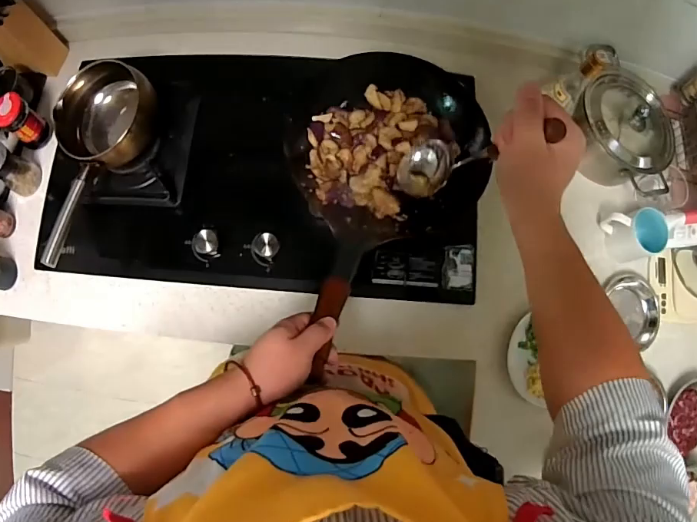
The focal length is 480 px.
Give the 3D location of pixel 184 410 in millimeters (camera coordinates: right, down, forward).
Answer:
(-156, 141, 417)

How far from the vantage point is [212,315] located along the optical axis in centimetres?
73.4

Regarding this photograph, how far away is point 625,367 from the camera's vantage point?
1.248 feet

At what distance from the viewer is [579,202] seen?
0.838 meters

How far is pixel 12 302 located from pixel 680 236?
1318mm

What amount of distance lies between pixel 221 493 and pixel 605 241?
0.832 m

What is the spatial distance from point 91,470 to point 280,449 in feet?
0.649

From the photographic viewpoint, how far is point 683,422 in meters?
0.777

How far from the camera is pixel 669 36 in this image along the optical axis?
77.5 cm

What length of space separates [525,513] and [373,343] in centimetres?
50.9

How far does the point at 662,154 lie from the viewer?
2.506 feet

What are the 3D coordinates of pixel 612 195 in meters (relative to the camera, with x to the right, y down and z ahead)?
(0.522, -0.134, 0.833)

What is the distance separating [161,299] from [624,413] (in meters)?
0.675

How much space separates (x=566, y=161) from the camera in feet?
1.214

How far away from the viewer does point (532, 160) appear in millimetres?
365

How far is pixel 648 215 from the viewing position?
2.398ft

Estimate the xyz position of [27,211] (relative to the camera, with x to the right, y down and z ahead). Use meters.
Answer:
(-0.615, -0.101, 0.759)
